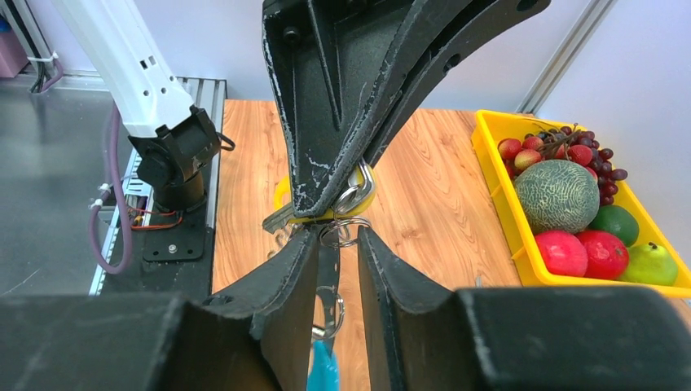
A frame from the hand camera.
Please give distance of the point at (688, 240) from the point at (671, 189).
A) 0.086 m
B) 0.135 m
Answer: A) 0.086 m
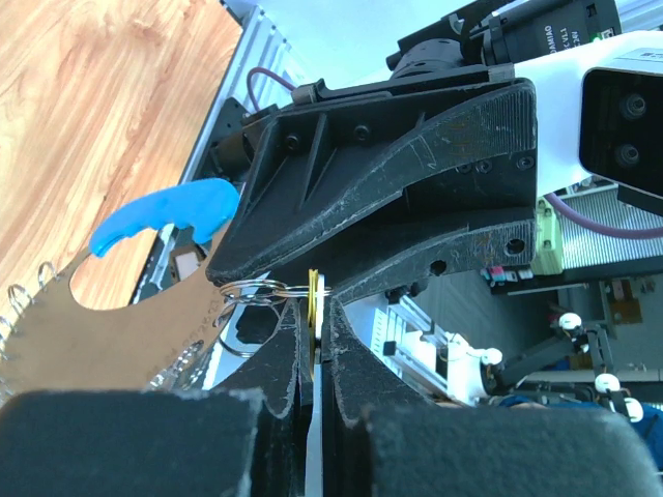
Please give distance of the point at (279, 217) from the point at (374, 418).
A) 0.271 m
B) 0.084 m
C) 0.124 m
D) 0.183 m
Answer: C) 0.124 m
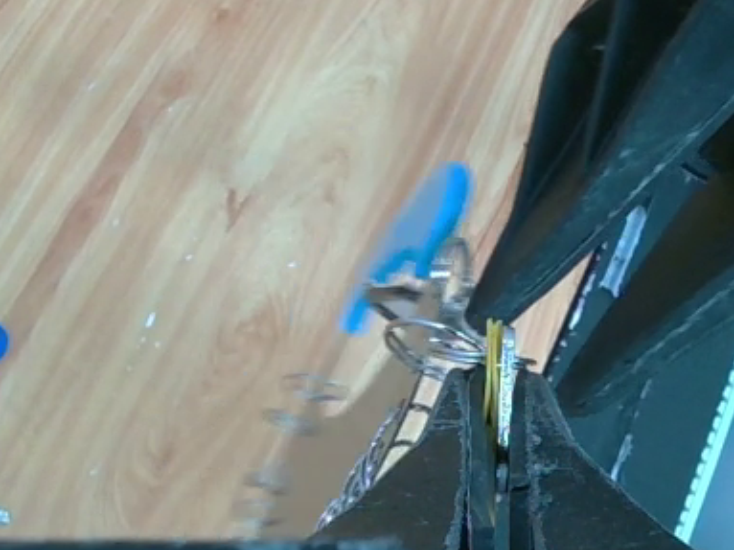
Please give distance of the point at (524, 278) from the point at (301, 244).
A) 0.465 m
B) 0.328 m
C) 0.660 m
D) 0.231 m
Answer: B) 0.328 m
